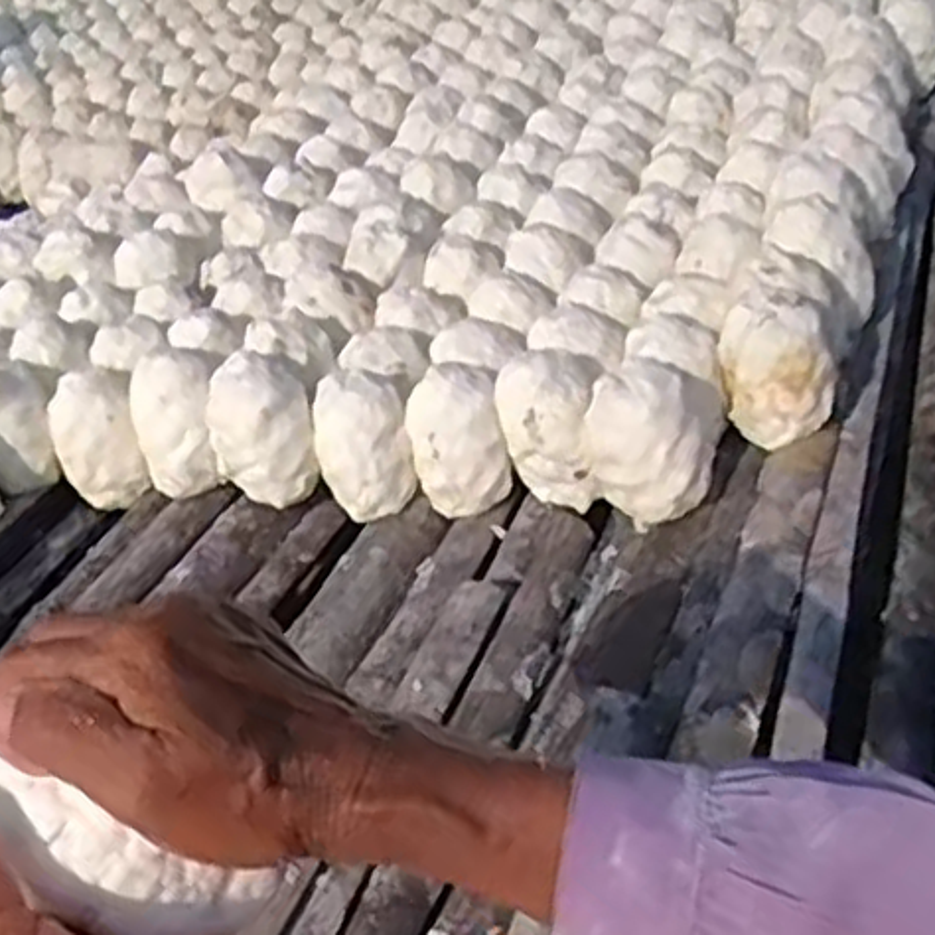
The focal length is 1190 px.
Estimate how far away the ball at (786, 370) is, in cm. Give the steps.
Edge pixels: (776, 289), (776, 450)
Actual size ~ 11.8 cm
Size in the image = 450 - 289 = 161 px
Distance = focal length * actual size / size in the image = 1190 * 11.8 / 161 = 87.2 cm
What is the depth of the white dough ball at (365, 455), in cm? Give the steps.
Edge pixels: (348, 369), (373, 521)
Actual size ~ 12.1 cm
Size in the image = sqrt((373 - 348)**2 + (521 - 369)**2) = 154 px
Distance = focal length * actual size / size in the image = 1190 * 12.1 / 154 = 93.5 cm
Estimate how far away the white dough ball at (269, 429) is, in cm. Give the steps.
Edge pixels: (248, 349), (271, 505)
Actual size ~ 12.5 cm
Size in the image = sqrt((271 - 248)**2 + (505 - 349)**2) = 158 px
Distance = focal length * actual size / size in the image = 1190 * 12.5 / 158 = 94.1 cm
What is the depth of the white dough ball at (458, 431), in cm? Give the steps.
Edge pixels: (441, 362), (468, 516)
Actual size ~ 12.1 cm
Size in the image = sqrt((468 - 441)**2 + (516 - 362)**2) = 156 px
Distance = focal length * actual size / size in the image = 1190 * 12.1 / 156 = 92.3 cm
